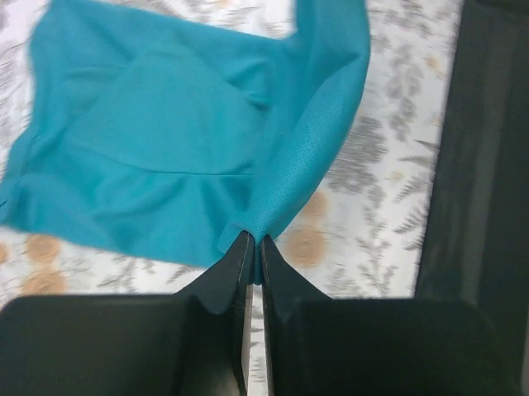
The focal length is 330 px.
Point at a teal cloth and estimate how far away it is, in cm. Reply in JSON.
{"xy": [178, 135], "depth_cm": 29.5}
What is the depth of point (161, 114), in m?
0.295
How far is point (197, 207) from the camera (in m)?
0.290
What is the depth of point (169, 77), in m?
0.299
